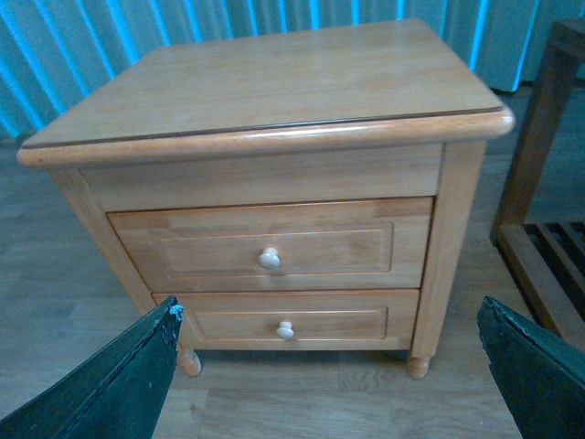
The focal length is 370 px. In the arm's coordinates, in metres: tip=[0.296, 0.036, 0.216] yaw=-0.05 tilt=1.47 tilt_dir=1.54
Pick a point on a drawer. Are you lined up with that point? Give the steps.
Drawer: pixel (275, 248)
Going straight down, the gripper lands: below the image
Error right in the image ≈ -0.059 m
Error up in the image ≈ 0.270 m
Image right, in the arm's axes = (cos(yaw), sin(yaw)) = (cos(-0.05), sin(-0.05)) = (0.999, -0.050)
Image up, in the arm's axes = (-sin(yaw), cos(yaw)) = (0.050, 0.999)
Move = error right · image right + error up · image up = -0.059 · (0.999, -0.050) + 0.270 · (0.050, 0.999) = (-0.045, 0.273) m
Target = tip + move = (0.296, 0.036) + (-0.045, 0.273) = (0.251, 0.309) m
Distance to move = √((-0.045)² + 0.273²) = 0.277 m
Lined up (within 0.02 m)? 0.277 ≥ 0.02, so no
